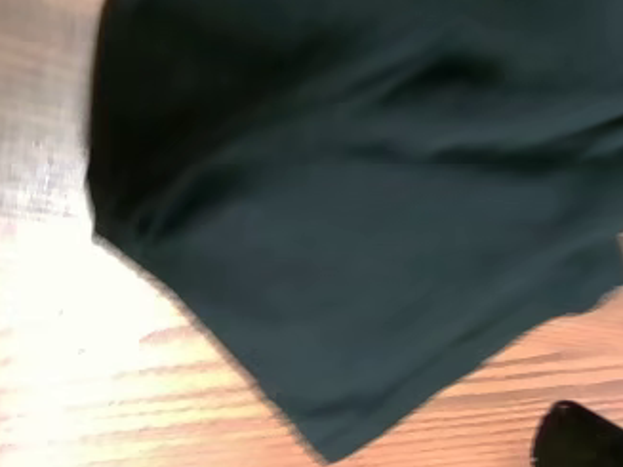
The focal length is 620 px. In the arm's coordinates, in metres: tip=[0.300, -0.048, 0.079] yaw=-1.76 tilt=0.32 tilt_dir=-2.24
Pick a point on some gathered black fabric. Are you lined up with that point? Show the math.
Gathered black fabric: pixel (410, 94)
Spot straight below the gripper: (165, 143)
Gap right in the image ≈ 0.072 m
Gap up in the image ≈ 0.007 m
Image right, in the arm's axes = (cos(yaw), sin(yaw)) = (cos(-1.76), sin(-1.76)) = (-0.188, -0.982)
Image up, in the arm's axes = (-sin(yaw), cos(yaw)) = (0.982, -0.188)
Move = gap right · image right + gap up · image up = 0.072 · (-0.188, -0.982) + 0.007 · (0.982, -0.188) = (-0.007, -0.072) m
Target = tip + move = (0.300, -0.048) + (-0.007, -0.072) = (0.293, -0.120) m
Length of the move = √((-0.007)² + (-0.072)²) = 0.072 m
Lined up (within 0.02 m)? 0.072 ≥ 0.02, so no
